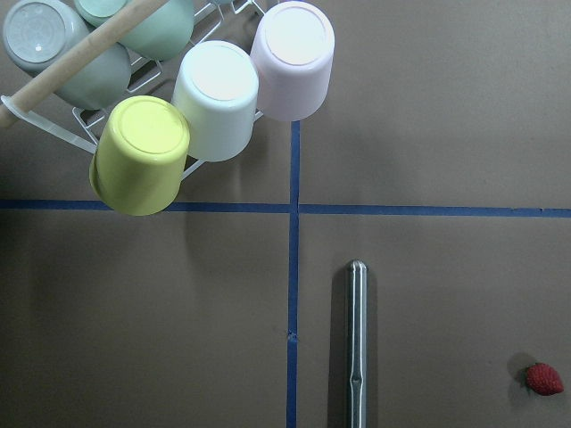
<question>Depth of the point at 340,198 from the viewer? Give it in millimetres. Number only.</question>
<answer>445</answer>
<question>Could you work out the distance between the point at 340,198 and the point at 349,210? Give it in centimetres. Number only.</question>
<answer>1.6</answer>
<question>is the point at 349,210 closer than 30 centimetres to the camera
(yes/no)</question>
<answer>no</answer>
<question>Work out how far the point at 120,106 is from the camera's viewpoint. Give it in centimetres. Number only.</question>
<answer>29.0</answer>
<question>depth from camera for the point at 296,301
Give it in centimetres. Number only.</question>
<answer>43.6</answer>
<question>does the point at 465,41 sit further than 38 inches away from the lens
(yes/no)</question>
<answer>no</answer>
